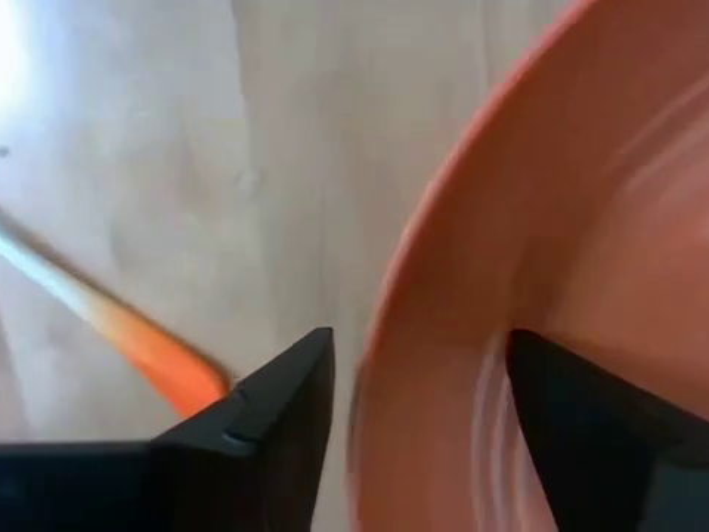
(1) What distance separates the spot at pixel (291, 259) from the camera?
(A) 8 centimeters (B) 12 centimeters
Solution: (B)
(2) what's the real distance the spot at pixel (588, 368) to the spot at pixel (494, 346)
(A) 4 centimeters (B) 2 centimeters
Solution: (B)
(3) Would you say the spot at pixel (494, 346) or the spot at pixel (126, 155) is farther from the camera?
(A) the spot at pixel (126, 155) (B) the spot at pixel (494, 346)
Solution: (A)
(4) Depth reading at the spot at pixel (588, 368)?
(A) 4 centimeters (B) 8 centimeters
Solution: (B)
